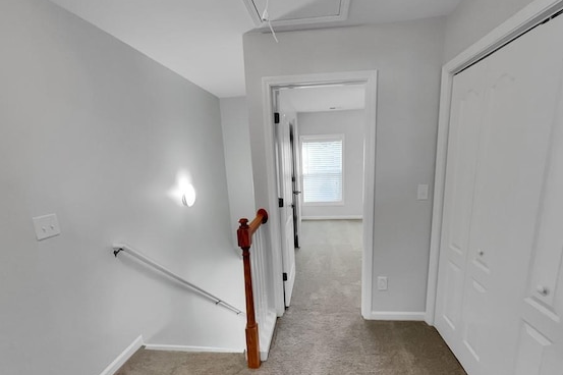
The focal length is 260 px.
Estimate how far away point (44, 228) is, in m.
1.340
